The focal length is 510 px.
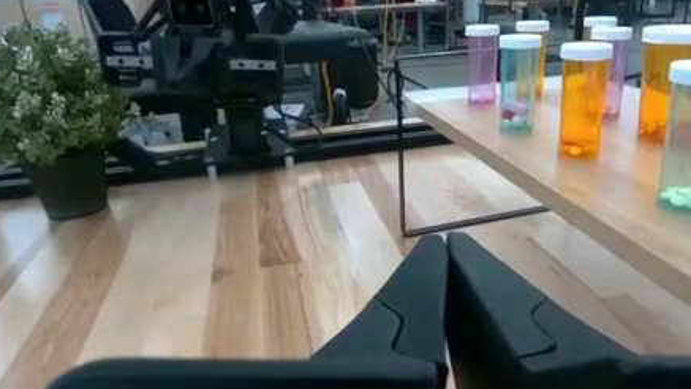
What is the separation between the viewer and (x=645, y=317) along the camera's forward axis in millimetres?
372

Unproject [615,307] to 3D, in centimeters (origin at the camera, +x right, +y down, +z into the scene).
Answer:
(21.2, 8.9, 38.5)

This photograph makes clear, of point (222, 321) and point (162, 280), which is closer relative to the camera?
point (222, 321)

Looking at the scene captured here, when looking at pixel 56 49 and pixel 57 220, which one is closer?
pixel 56 49

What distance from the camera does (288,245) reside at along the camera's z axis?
0.531 m

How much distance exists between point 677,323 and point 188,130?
3.226ft

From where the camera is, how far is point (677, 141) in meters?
0.208

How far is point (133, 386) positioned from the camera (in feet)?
0.123

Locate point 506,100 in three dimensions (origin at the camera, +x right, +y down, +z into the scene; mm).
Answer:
(111, -65, 341)

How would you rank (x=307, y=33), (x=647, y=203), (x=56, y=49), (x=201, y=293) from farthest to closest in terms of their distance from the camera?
1. (x=307, y=33)
2. (x=56, y=49)
3. (x=201, y=293)
4. (x=647, y=203)

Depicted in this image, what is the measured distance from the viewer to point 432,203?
23.57 inches

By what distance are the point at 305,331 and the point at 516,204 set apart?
0.300m

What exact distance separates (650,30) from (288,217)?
0.412 meters

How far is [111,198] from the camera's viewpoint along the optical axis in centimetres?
69.1

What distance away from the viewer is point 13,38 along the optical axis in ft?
1.817

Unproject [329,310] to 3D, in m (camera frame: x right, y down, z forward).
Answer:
(-0.012, 0.093, 0.421)

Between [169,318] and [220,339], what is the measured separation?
5.7cm

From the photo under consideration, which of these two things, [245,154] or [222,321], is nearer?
[222,321]

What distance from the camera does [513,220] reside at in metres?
0.537

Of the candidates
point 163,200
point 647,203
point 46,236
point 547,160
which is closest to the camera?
point 647,203

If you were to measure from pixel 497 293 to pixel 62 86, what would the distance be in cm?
60.3

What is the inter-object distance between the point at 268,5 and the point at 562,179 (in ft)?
2.131

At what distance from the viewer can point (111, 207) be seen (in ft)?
2.170
